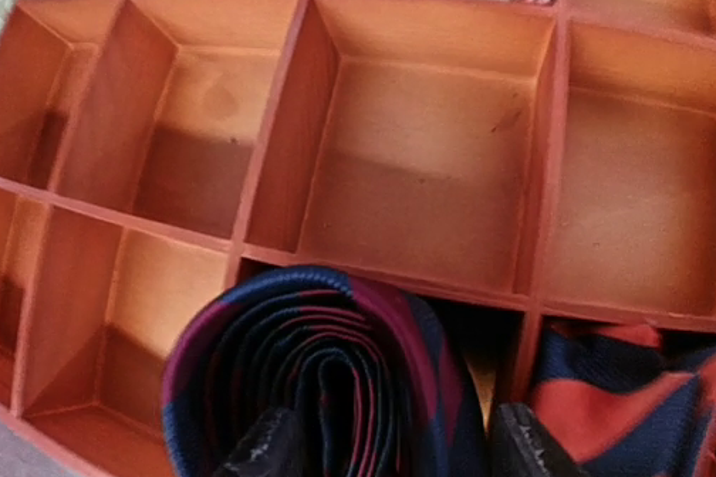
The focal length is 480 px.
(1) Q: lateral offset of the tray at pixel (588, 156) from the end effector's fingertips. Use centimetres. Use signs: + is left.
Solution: -7
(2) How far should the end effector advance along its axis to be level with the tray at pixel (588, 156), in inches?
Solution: 4
